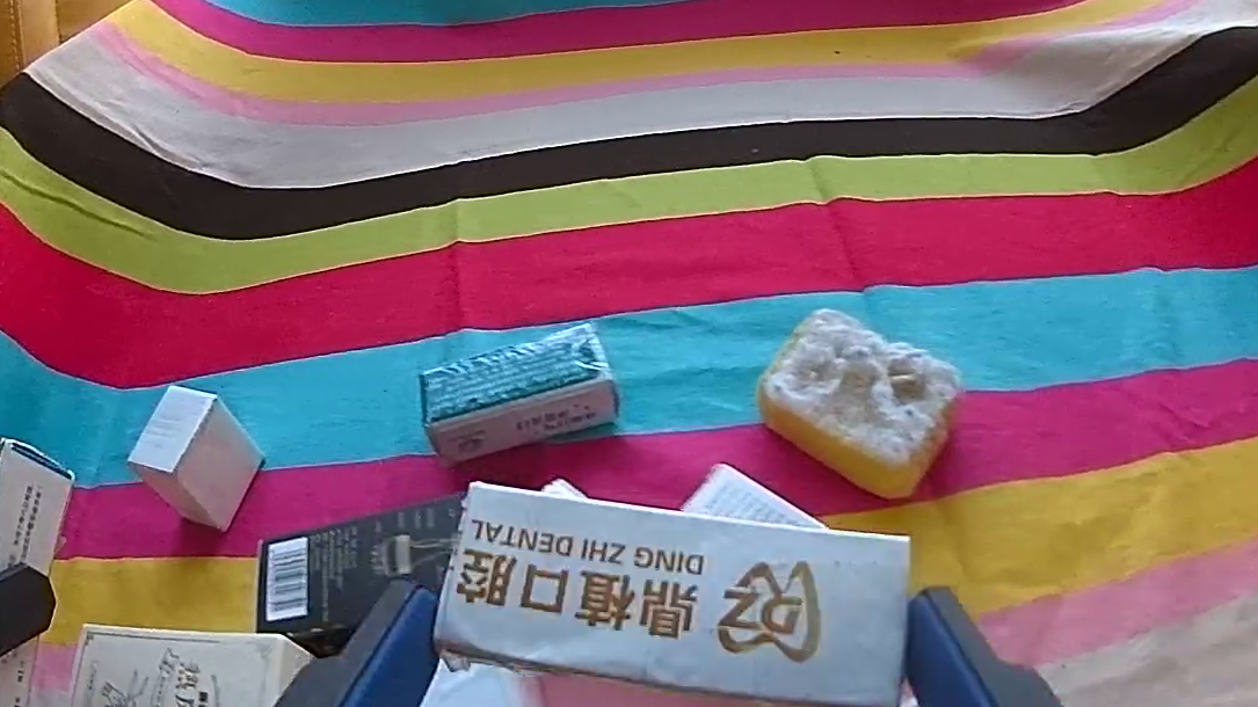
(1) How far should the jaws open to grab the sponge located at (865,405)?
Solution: Something like 6.4 centimeters.
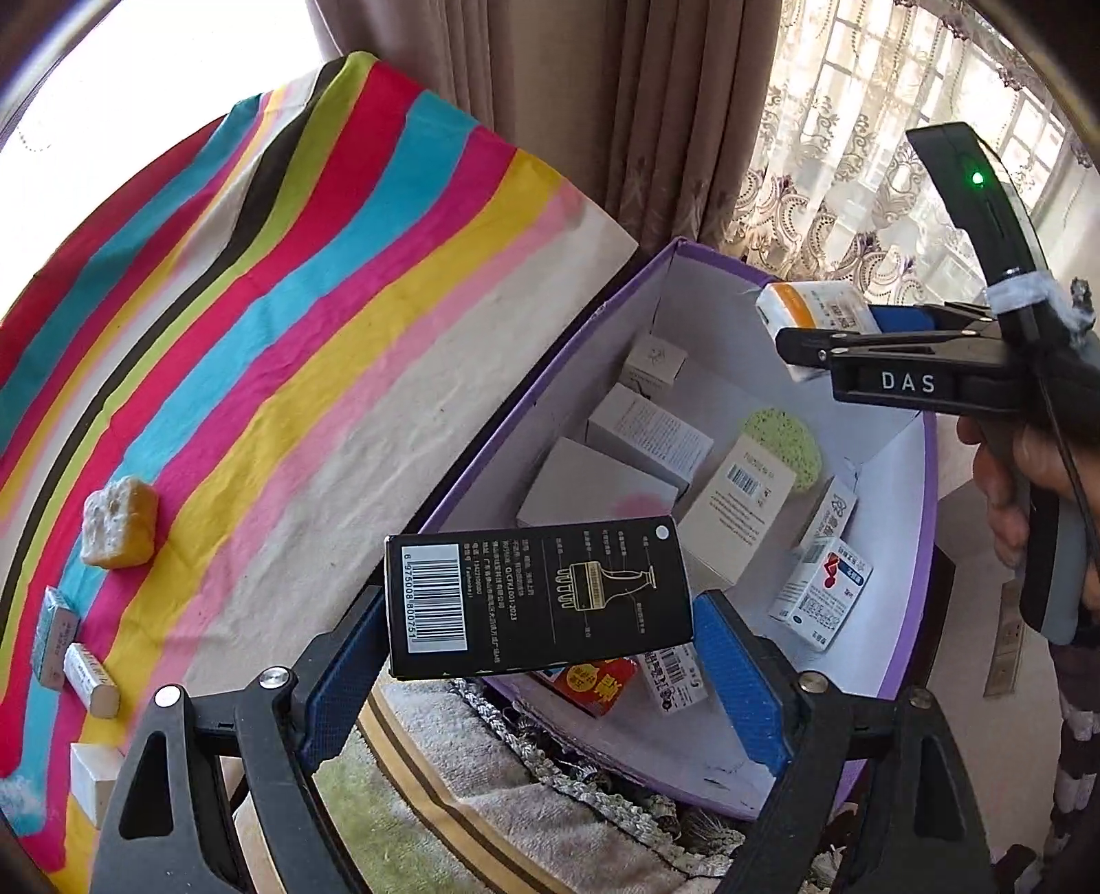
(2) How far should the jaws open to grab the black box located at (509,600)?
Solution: Something like 3.7 centimeters.
